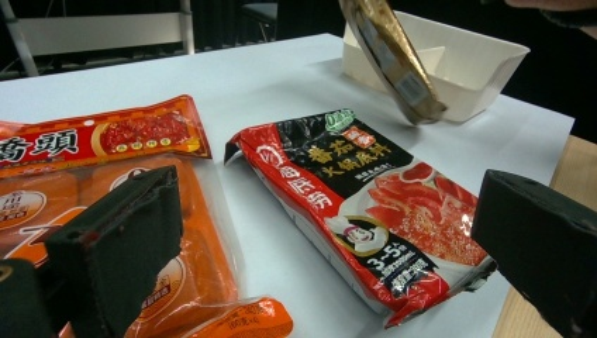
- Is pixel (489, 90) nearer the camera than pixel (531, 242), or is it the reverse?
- pixel (531, 242)
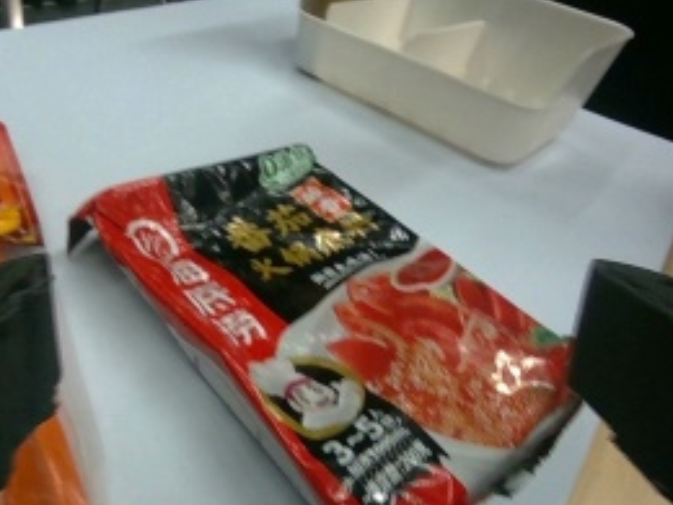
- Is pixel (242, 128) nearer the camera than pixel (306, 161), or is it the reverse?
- pixel (306, 161)
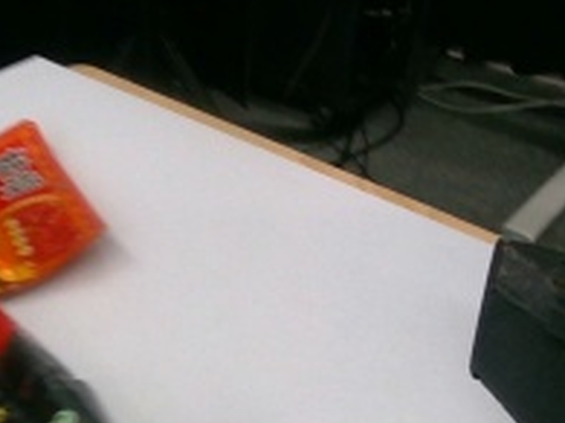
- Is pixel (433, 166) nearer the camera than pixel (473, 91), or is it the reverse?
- pixel (433, 166)
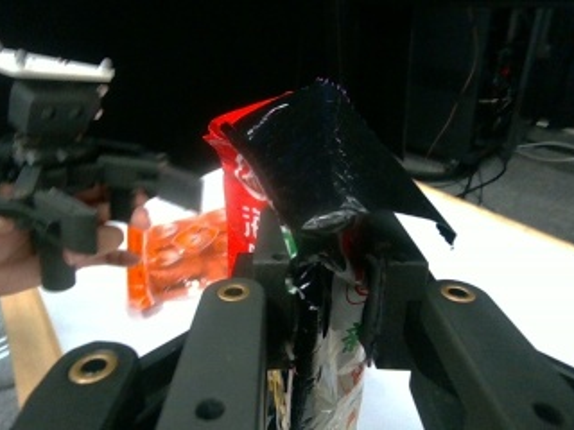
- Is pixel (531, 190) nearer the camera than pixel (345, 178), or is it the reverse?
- pixel (345, 178)
